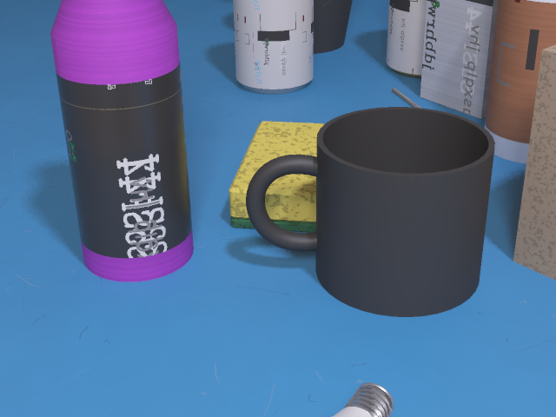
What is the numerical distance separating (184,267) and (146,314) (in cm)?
4.7

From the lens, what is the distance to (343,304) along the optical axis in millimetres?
421

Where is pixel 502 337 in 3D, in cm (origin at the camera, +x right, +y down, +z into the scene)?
(10.8, 6.2, 39.4)

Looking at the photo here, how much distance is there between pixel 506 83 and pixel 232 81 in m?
0.263

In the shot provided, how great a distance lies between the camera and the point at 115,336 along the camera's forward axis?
15.75 inches

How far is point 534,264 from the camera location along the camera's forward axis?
1.459 ft

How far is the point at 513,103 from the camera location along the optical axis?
554 mm

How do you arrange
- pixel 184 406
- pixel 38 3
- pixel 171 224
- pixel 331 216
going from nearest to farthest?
pixel 184 406 → pixel 331 216 → pixel 171 224 → pixel 38 3

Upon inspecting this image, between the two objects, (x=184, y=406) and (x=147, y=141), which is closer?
(x=184, y=406)

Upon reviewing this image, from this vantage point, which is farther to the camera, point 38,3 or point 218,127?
point 38,3

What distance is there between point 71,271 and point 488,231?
24.1 centimetres

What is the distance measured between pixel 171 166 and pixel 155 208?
0.023 m

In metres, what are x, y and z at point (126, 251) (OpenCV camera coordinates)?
(-0.080, 0.023, 0.434)

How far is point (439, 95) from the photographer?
0.667m

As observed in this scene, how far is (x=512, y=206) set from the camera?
1.681 feet

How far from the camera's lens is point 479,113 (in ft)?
2.095

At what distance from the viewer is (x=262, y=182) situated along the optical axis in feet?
1.373

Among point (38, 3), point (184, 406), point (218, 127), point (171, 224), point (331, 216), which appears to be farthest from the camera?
point (38, 3)

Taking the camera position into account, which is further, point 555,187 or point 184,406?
point 555,187

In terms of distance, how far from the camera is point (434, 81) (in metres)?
0.666

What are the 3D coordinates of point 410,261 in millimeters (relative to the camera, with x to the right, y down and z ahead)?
(64, 26, 395)

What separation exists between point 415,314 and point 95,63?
7.77 inches

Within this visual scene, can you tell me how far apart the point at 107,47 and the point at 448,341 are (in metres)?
0.212
